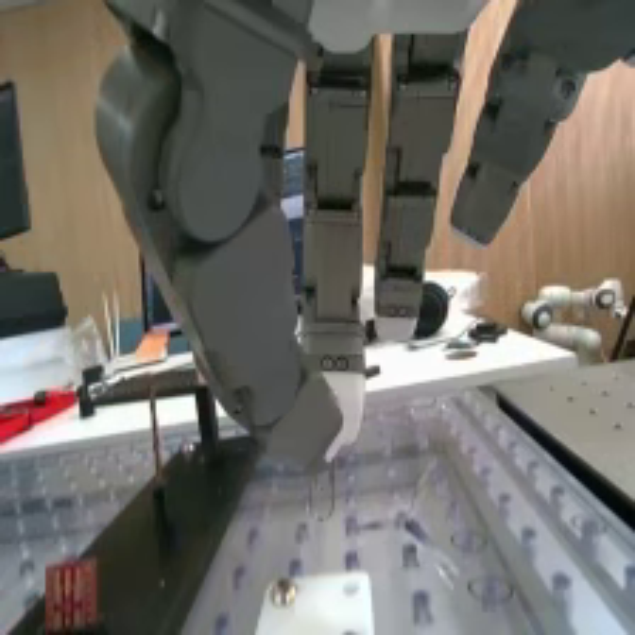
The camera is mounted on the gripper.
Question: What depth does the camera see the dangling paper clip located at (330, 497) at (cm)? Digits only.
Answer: 21.8

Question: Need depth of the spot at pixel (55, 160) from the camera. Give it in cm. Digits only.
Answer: 287.4

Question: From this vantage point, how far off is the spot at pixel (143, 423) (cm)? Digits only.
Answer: 67.9

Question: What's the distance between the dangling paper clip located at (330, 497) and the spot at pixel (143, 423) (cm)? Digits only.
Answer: 56.4

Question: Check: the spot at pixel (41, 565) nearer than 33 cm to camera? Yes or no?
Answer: yes

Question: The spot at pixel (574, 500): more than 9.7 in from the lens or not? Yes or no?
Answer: no

